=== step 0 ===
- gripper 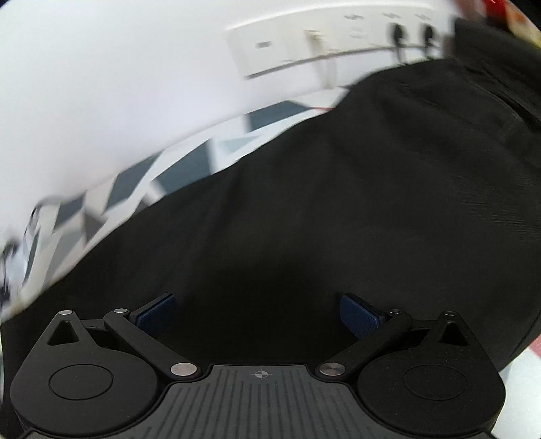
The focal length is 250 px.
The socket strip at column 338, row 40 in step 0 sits 297 millimetres from the camera.
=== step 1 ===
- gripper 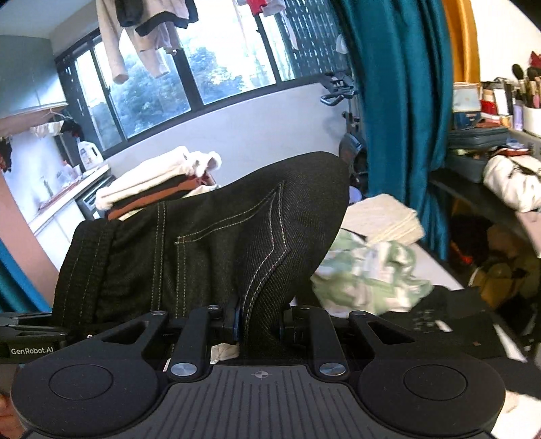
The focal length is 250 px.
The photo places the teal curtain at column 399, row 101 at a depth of 530 millimetres.
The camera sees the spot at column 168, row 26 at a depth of 1291 millimetres.
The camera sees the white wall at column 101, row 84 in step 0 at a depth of 275 millimetres.
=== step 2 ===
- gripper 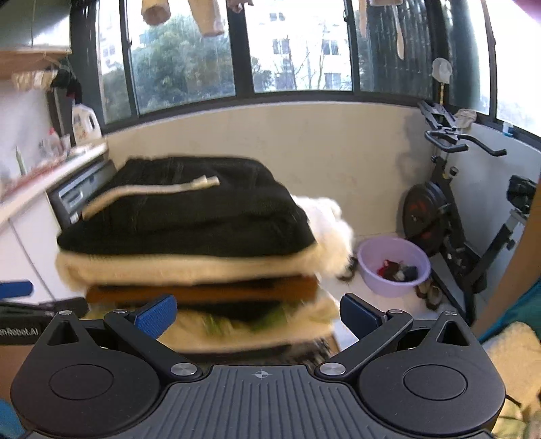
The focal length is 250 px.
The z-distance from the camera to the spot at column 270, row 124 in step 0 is 337 millimetres.
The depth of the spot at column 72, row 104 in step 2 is 1265 millimetres.
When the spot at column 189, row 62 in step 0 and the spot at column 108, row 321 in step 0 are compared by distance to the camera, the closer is the spot at column 108, row 321 in step 0.
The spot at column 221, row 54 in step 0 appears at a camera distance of 299 millimetres.
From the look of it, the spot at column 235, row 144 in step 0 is 331 millimetres from the camera.
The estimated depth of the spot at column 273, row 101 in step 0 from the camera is 369 millimetres.
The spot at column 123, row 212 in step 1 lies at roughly 843 millimetres from the camera.
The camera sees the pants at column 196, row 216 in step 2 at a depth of 295 millimetres.
